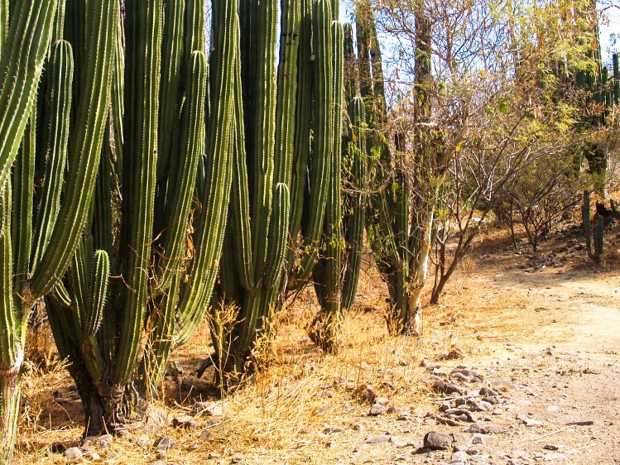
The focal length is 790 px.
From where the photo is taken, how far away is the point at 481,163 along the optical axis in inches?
420

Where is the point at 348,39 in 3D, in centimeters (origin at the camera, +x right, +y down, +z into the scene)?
(50, -250, 1012)

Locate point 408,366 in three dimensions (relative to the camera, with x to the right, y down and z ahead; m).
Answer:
(0.88, 1.20, 7.38)

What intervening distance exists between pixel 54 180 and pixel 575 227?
51.4 feet

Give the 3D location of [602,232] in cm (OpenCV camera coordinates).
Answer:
(565, -3, 1590)

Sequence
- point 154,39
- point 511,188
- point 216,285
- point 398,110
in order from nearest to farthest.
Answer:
point 154,39
point 216,285
point 398,110
point 511,188

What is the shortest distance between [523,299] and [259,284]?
660cm

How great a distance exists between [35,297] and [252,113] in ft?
9.75

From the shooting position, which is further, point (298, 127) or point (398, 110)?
point (398, 110)

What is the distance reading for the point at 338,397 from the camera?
242 inches

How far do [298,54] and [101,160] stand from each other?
293 centimetres

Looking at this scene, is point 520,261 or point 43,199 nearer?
point 43,199

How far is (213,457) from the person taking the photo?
496 cm

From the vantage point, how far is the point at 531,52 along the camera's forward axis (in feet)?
42.6

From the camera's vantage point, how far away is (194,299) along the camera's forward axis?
5979 millimetres

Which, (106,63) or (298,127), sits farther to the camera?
(298,127)

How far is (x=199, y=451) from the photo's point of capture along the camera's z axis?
5081 millimetres

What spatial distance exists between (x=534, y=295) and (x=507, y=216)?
615cm

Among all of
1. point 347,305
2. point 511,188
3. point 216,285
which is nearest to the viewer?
point 216,285

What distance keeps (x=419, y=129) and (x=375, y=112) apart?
0.61m

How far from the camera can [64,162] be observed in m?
4.68

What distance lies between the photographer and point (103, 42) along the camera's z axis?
480cm

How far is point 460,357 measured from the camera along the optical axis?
7818 mm
